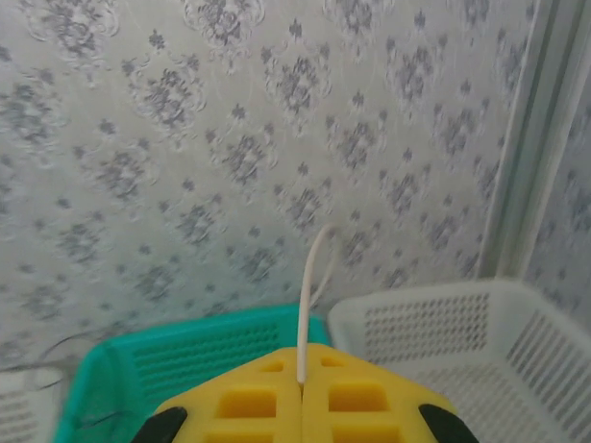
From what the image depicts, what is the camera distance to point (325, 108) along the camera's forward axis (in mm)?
361

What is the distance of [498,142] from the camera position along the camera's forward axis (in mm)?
421

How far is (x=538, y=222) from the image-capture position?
440mm

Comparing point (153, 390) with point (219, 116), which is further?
point (153, 390)

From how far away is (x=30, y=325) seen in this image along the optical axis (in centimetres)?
40.6

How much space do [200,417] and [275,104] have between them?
32.1cm

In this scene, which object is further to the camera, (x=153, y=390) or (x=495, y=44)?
(x=153, y=390)

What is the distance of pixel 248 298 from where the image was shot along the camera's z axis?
1.483ft

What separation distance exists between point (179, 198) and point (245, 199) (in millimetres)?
66

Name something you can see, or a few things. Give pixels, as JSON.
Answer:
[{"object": "whitish cable", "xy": [303, 328]}]

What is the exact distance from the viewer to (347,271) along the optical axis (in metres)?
0.464

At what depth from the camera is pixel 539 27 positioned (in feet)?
1.187

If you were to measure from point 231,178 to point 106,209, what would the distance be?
12.4cm

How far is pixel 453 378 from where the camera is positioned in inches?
18.52

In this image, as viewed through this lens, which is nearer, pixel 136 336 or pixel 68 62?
pixel 68 62

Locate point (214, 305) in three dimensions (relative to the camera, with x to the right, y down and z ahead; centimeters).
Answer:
(-9.6, 9.9, 44.6)

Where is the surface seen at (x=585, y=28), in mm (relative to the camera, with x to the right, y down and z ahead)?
(271, -181, 348)

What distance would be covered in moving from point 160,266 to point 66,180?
0.125m
